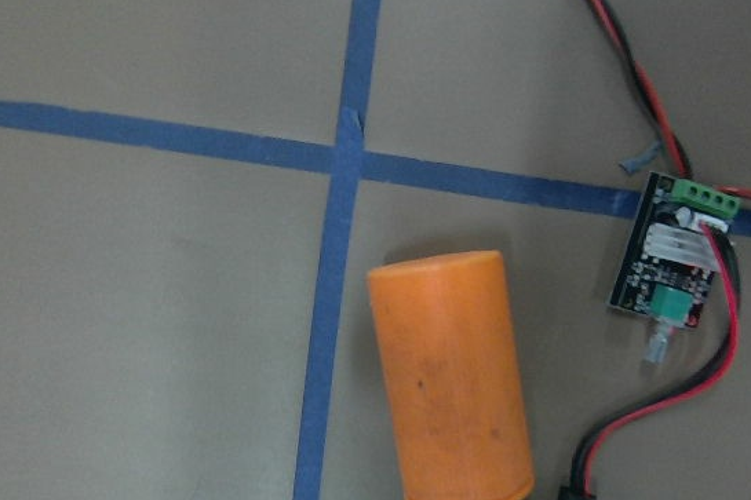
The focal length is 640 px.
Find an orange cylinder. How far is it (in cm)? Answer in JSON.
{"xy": [441, 307], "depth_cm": 19.4}
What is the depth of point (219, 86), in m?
0.222
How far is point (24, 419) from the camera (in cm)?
24.0
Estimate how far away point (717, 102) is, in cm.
22.5
